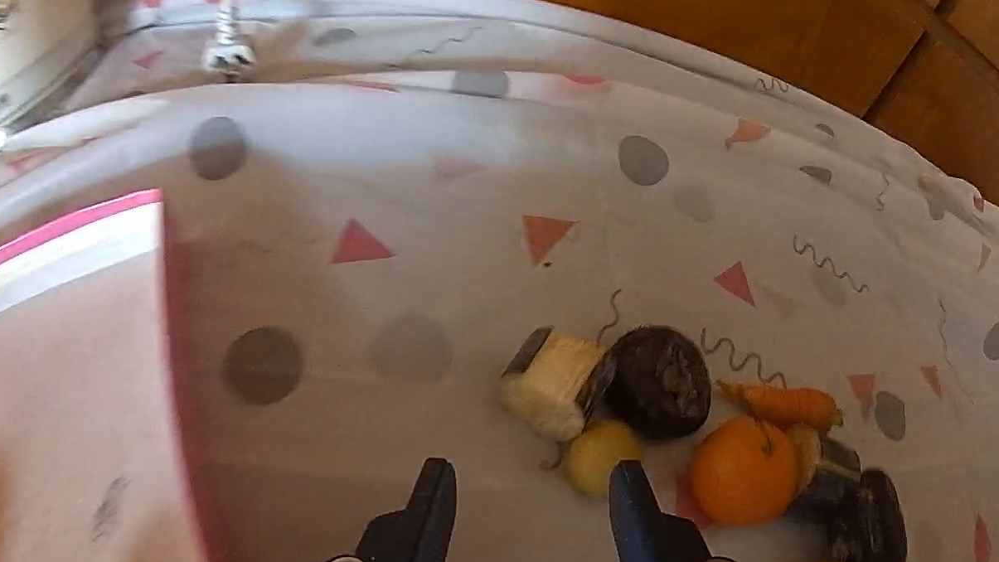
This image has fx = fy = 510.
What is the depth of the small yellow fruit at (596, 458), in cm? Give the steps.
Actual size ≈ 2.7 cm
Endpoints: (571, 484), (628, 428)
Apparent size = √((628 − 571)² + (484 − 428)²) = 80 px
Depth = focal length × actual size ÷ apparent size = 510 × 2.7 ÷ 80 = 17.2 cm
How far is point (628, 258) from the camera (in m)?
0.236
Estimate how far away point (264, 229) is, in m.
0.191
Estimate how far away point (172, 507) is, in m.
0.126
